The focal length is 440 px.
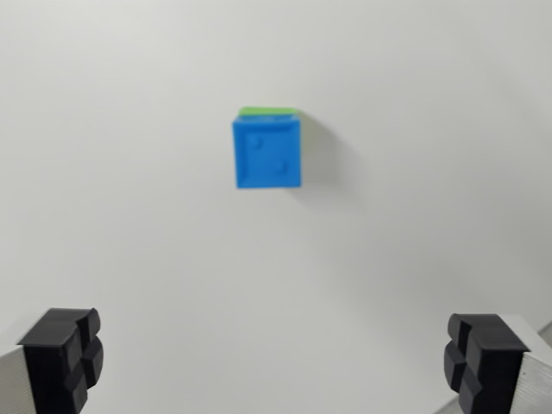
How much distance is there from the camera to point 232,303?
492 mm

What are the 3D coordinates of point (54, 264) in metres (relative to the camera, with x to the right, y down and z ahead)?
(-0.246, 0.061, 0.477)

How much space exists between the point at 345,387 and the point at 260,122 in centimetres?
34.9

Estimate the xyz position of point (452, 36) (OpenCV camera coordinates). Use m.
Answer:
(0.160, -0.161, 0.413)

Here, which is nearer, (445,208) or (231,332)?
(445,208)

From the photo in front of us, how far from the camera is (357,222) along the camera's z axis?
1.526 ft

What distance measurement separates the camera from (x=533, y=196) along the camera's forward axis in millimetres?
456

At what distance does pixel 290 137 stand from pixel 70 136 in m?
0.237

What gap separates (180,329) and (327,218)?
21.1cm

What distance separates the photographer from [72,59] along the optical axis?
41.7 cm

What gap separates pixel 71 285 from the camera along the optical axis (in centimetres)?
48.4

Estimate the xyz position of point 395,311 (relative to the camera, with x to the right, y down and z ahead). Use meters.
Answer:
(0.128, 0.117, 0.495)

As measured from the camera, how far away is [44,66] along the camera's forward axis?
419 mm

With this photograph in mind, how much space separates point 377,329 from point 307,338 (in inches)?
3.17

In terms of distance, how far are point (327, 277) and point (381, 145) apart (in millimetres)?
155

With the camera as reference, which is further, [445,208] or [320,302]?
[320,302]

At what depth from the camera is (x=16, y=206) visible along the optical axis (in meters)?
0.458

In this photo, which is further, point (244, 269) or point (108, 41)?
point (244, 269)

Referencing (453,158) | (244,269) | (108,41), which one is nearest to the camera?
(108,41)

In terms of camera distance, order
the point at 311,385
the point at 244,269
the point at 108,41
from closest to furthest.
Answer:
1. the point at 108,41
2. the point at 244,269
3. the point at 311,385

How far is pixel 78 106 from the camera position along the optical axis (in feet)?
1.410

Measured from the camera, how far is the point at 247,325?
50.0 centimetres

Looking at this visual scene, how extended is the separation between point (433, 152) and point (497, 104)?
74 mm
